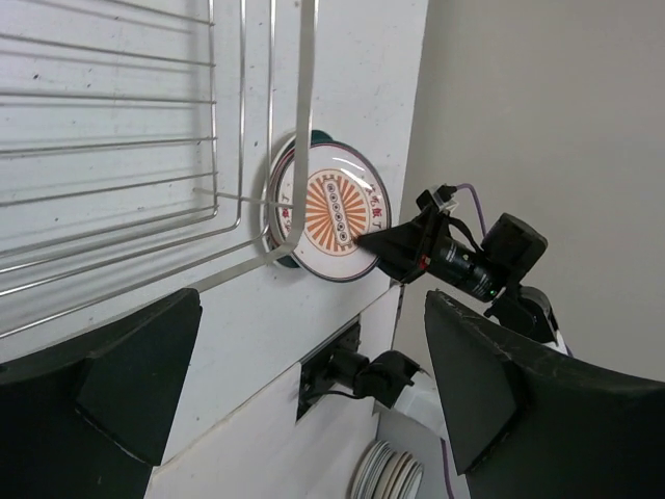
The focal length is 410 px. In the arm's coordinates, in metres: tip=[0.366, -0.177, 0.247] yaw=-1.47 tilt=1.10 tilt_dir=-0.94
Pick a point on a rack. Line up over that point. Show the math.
Rack: at (160, 218)
Going straight down, the gripper lands at: (8, 206)
Gap right in the image ~ 0.108 m
Gap up in the image ~ -0.040 m
Image right, in the arm's axes = (cos(yaw), sin(yaw)) = (cos(-1.47), sin(-1.47)) = (0.101, -0.995)
Image up, in the arm's axes = (-sin(yaw), cos(yaw)) = (0.995, 0.101)
Move = gap right * image right + gap up * image up = 0.108 * (0.101, -0.995) + (-0.040) * (0.995, 0.101) = (-0.029, -0.112) m
Goal = tip + move = (0.366, -0.177) + (-0.029, -0.112) = (0.337, -0.289) m
Distance to move = sqrt((-0.029)**2 + (-0.112)**2) = 0.116 m
Lined up already (within 0.02 m)? 0.116 >= 0.02, so no
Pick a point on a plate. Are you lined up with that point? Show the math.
Plate: at (347, 198)
Going straight down, the gripper lands at: (8, 206)
Gap right in the image ~ 0.365 m
Gap up in the image ~ -0.079 m
Image right, in the arm's axes = (cos(yaw), sin(yaw)) = (cos(-1.47), sin(-1.47)) = (0.101, -0.995)
Image up, in the arm's axes = (-sin(yaw), cos(yaw)) = (0.995, 0.101)
Move = gap right * image right + gap up * image up = 0.365 * (0.101, -0.995) + (-0.079) * (0.995, 0.101) = (-0.042, -0.371) m
Goal = tip + move = (0.366, -0.177) + (-0.042, -0.371) = (0.324, -0.548) m
Distance to move = sqrt((-0.042)**2 + (-0.371)**2) = 0.373 m
Lined up (within 0.02 m)? 0.373 >= 0.02, so no
